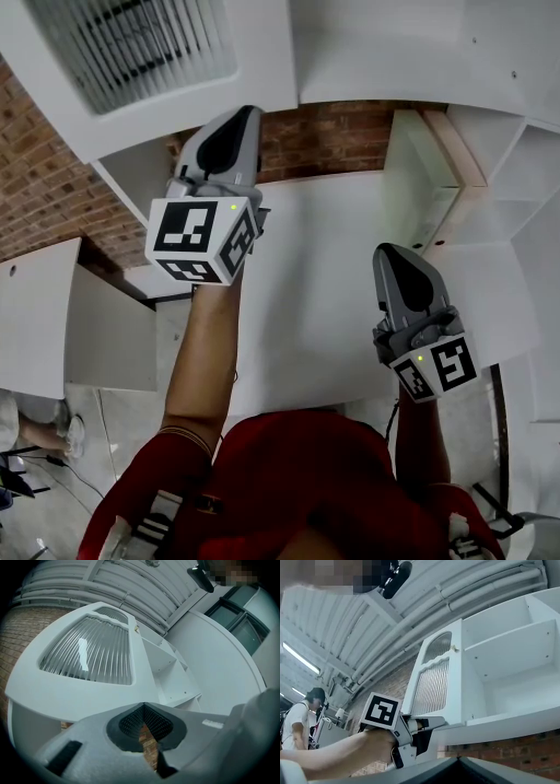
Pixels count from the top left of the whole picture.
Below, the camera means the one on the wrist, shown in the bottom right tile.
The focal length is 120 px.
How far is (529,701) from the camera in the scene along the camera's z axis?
13.33 inches

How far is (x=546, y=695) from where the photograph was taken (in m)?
0.29

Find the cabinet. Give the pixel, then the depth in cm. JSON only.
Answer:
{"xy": [522, 673], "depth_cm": 43.6}

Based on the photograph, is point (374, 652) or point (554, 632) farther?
point (374, 652)

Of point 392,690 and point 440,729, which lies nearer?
point 440,729

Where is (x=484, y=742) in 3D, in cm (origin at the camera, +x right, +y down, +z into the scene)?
(28.4, 32.5, 42.2)

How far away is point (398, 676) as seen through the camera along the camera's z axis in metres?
1.73

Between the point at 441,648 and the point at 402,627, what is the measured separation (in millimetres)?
1006

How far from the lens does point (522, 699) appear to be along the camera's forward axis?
36.8 cm

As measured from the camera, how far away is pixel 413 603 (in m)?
1.64

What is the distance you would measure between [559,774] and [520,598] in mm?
876

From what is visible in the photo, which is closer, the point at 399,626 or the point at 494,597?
the point at 494,597

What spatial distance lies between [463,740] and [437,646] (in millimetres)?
509

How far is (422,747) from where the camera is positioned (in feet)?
0.86

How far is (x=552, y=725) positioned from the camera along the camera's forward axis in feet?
0.63

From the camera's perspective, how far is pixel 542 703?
0.951ft

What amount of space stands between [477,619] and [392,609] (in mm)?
1417

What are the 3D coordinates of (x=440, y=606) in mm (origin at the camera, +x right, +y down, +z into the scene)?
(207, -849, 1484)
